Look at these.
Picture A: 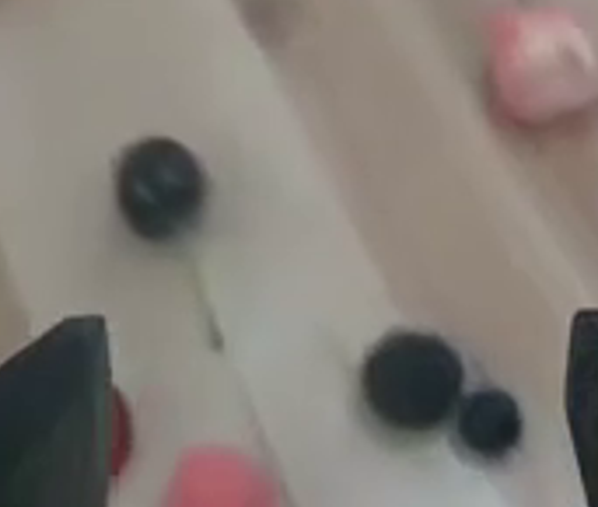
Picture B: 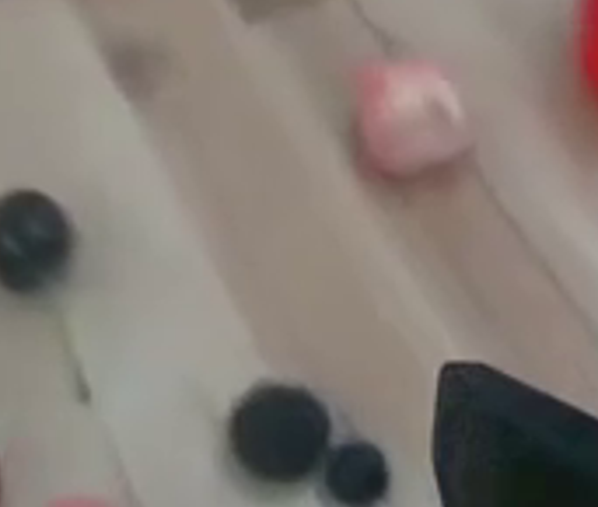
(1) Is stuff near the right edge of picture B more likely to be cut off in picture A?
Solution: Yes
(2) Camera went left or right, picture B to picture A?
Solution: Left
